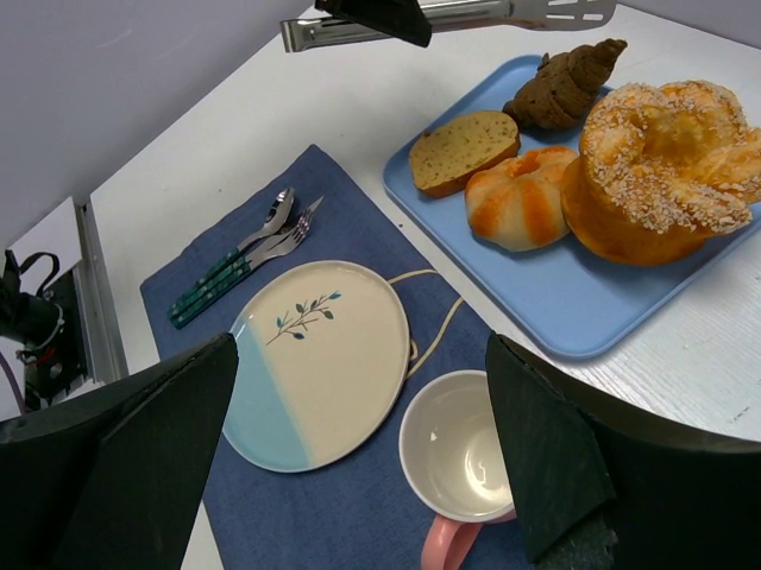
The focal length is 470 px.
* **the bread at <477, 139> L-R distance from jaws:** 3.9 inches to the right
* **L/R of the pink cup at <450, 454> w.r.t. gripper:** right
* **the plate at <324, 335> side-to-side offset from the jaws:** 2.0 inches to the left
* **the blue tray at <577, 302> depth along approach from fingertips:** 5.8 inches
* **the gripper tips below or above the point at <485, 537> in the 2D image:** above
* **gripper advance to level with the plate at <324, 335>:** 6.7 inches
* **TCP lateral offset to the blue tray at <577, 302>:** 6.4 inches to the right
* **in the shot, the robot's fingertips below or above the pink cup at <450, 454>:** above
